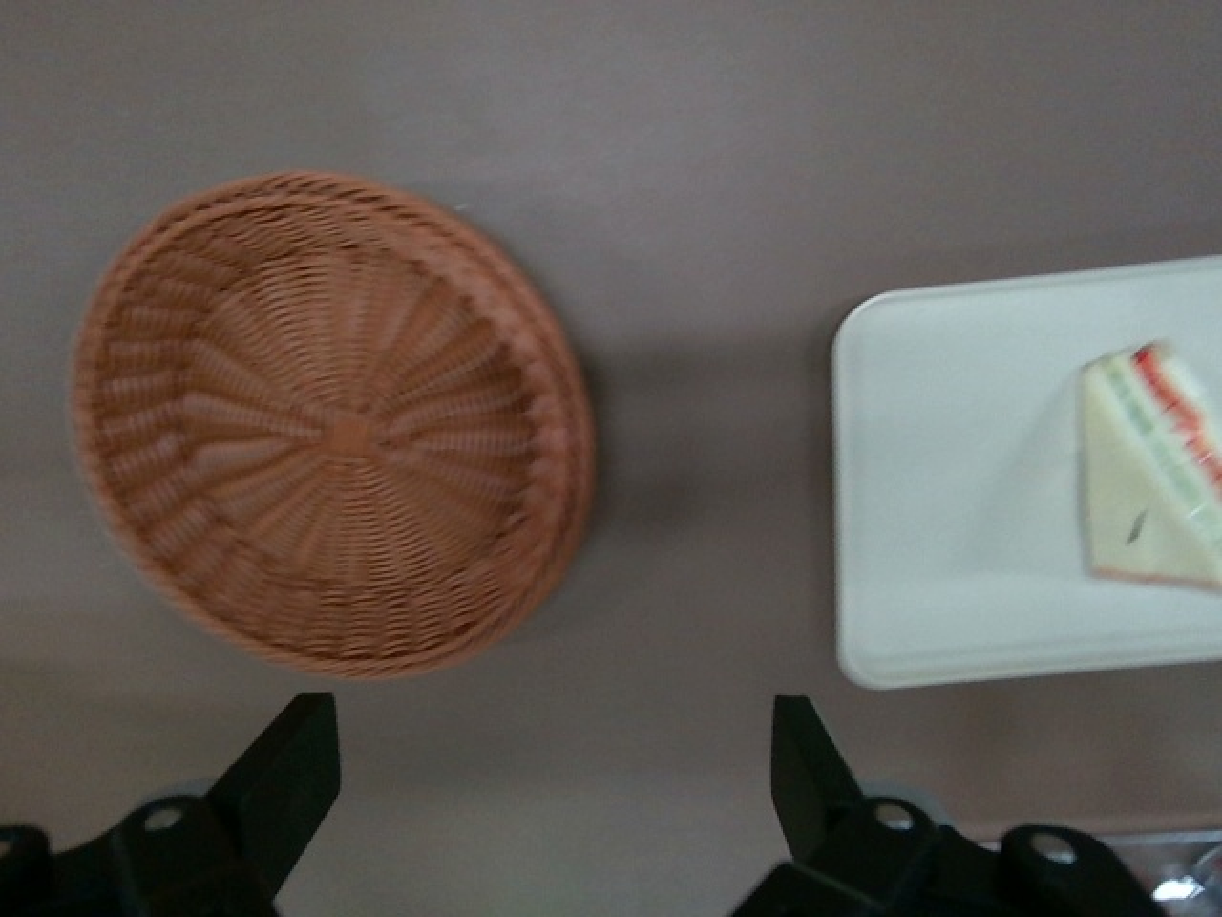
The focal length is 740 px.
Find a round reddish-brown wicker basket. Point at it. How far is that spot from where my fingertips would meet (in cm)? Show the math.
Where the fingertips would meet: pixel (561, 706), depth ≈ 16.3 cm
Round reddish-brown wicker basket: pixel (333, 409), depth ≈ 44.7 cm
Forward = object depth - fingertip depth = 44.7 - 16.3 = 28.4 cm
Right of the fingertips ≈ -15.9 cm
Down from the fingertips ≈ -8.8 cm
Total distance = sqrt(forward^2 + right^2 + down^2) = sqrt(28.4^2 + (-15.9)^2 + (-8.8)^2) = 33.7 cm
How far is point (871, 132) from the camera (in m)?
0.41
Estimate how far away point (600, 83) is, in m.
0.40
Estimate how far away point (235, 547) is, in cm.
47.1
